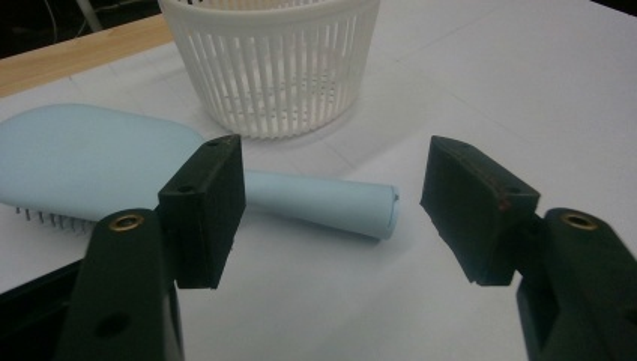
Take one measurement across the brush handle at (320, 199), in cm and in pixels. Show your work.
Physical span ≈ 2.5 cm
Opposite edges: (318, 224), (323, 179)
Apparent span = √((323 - 318)² + (224 - 179)²) = 45 px
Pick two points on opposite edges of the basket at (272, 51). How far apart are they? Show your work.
Physical span ≈ 11.6 cm
Opposite edges: (187, 69), (362, 69)
Apparent span = 362 - 187 = 175 px
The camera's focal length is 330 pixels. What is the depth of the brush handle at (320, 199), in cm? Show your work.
Distance = focal length × physical span / apparent span = 330 × 2.5 / 45 = 18.3 cm
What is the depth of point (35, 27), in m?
1.317
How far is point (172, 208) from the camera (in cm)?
7.3
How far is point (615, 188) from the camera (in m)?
0.217
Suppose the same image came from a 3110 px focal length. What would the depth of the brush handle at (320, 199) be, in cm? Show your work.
Distance = focal length × physical span / apparent span = 3110 × 2.5 / 45 = 172.8 cm
